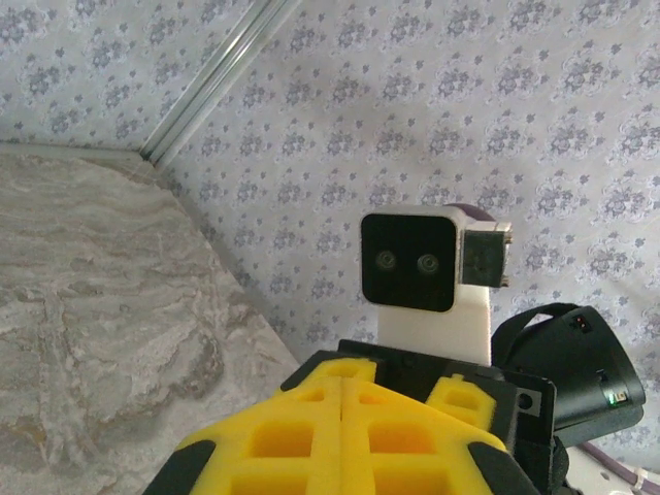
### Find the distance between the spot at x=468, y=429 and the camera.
2.6 inches

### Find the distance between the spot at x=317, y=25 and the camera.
26.6 inches

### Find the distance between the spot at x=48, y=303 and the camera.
17.8 inches

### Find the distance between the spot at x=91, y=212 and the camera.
22.9 inches

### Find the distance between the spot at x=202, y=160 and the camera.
31.3 inches

